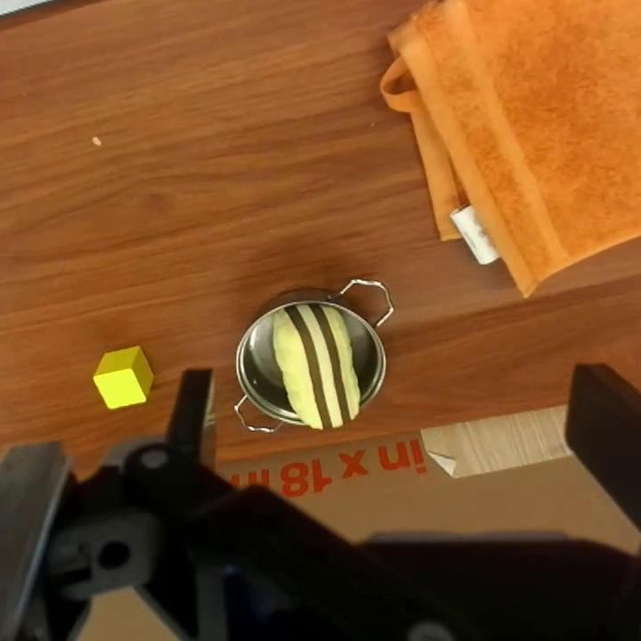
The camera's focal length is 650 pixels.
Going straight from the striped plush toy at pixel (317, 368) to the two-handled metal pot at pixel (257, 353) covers 7 cm.
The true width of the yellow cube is 4 cm.
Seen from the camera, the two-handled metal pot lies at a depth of 46 cm.
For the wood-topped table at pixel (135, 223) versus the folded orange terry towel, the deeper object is the wood-topped table.
